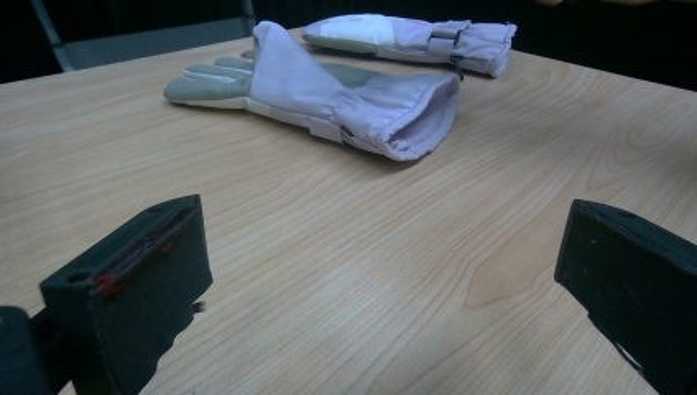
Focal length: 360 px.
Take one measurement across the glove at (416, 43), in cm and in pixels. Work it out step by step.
True size ≈ 23.2 cm
Endpoints: (303, 35), (506, 51)
Size in pixels = √((506 − 303)² + (51 − 35)²) = 204 px
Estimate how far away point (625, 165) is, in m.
0.237
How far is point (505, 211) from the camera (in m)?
0.202
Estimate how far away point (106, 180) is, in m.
0.228
